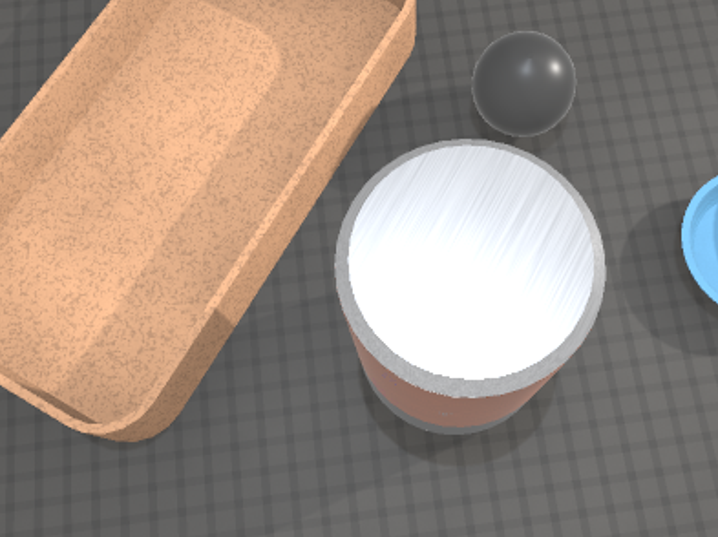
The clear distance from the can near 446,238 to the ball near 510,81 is 5.0 centimetres.
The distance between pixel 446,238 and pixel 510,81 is 11.8 centimetres.
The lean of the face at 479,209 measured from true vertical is 90°.
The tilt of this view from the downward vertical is 18°.
